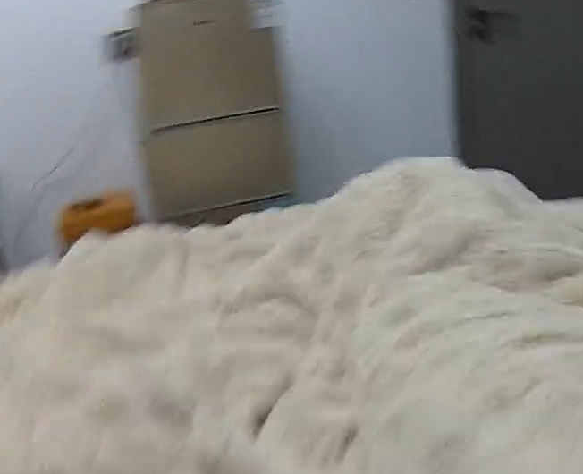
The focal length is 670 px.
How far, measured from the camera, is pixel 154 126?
5.621 ft

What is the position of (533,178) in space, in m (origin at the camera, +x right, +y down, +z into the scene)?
(0.914, -0.246, 2.486)

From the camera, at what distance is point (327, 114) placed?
88.95 inches

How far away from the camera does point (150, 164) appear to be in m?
1.738

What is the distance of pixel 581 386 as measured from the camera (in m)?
0.425

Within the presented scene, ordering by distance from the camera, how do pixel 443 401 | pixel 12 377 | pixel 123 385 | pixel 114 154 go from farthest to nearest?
pixel 114 154 → pixel 12 377 → pixel 123 385 → pixel 443 401

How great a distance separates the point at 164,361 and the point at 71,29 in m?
1.588

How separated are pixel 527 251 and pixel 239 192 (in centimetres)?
117.8

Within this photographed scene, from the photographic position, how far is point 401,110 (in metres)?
2.313

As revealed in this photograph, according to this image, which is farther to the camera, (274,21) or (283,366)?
(274,21)

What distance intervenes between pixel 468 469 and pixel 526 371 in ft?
0.319

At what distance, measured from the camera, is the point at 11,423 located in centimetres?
67.1

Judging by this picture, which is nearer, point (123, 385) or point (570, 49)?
point (123, 385)

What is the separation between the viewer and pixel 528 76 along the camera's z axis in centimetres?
238.8

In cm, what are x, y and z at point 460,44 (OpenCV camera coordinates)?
(56.9, -70.5, 230.2)

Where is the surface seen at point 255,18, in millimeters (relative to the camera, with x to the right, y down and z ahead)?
(-113, -576, 1716)

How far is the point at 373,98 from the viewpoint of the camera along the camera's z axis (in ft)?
7.495

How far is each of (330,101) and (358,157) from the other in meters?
0.220

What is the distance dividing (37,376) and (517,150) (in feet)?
6.731

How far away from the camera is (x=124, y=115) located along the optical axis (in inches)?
82.66

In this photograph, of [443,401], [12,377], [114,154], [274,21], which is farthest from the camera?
[114,154]

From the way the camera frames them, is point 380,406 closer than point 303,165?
Yes

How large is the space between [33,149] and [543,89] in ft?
5.943
